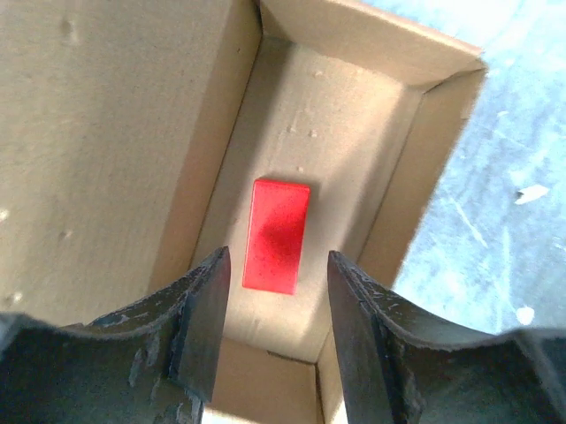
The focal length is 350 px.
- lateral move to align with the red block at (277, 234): left 4 millimetres
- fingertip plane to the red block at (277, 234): 24 millimetres
